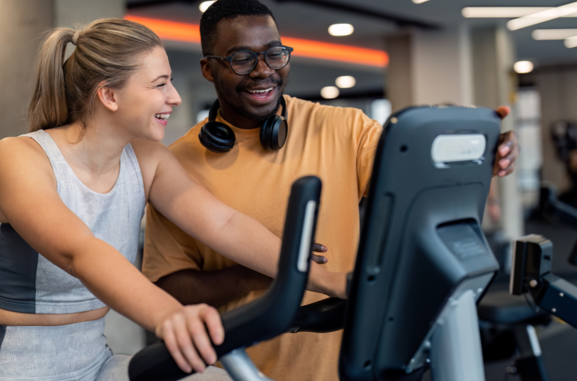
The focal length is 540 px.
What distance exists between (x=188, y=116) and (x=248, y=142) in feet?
29.7

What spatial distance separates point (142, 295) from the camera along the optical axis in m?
0.71

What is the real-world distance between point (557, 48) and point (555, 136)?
257 cm

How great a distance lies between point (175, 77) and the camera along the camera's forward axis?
359 inches

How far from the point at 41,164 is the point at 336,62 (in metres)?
7.29

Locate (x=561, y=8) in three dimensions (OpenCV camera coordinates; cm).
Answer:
(282, -189, 553)

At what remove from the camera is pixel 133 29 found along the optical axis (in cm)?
106

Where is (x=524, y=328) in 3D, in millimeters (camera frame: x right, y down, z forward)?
(908, 533, 2074)

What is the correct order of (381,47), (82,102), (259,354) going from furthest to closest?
(381,47) → (259,354) → (82,102)

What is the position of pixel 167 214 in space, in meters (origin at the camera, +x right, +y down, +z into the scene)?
(-0.27, 0.05, 1.17)

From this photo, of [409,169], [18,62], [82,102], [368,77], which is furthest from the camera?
[368,77]

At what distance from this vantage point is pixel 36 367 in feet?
3.19

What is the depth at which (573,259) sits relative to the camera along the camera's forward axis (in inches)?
88.2

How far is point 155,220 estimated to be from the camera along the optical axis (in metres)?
1.30

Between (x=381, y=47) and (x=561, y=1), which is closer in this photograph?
(x=561, y=1)

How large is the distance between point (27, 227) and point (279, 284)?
0.47 m

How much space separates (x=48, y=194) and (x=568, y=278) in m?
5.47

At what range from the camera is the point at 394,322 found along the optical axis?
0.67 m

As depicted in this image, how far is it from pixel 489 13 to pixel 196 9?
10.2ft

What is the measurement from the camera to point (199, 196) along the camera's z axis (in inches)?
45.2

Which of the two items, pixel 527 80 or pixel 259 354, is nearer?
pixel 259 354

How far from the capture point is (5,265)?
3.25ft

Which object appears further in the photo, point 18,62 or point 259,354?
point 18,62
